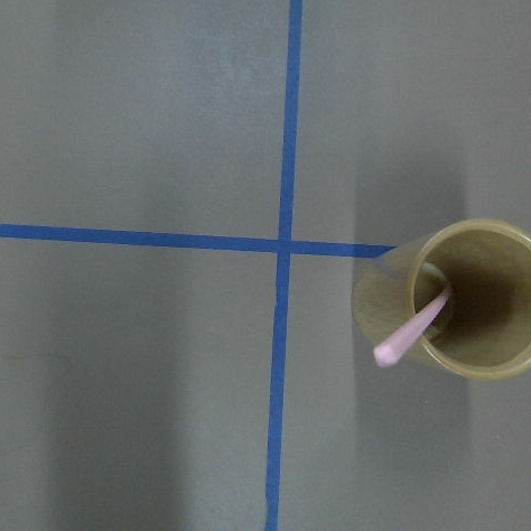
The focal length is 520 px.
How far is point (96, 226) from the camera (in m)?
0.390
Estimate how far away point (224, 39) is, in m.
0.407
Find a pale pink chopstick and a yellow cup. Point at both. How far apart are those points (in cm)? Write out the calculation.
Pale pink chopstick: at (412, 331), depth ≈ 22.8 cm
Yellow cup: at (477, 299), depth ≈ 35.4 cm
Gap in the image plane ≈ 8.4 cm
Depth gap = 35.4 − 22.8 = 12.6 cm
Straight-line distance = √(gap in the image plane² + depth gap²) = √(8.4² + 12.6²) = 15.1 cm
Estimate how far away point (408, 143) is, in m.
0.403
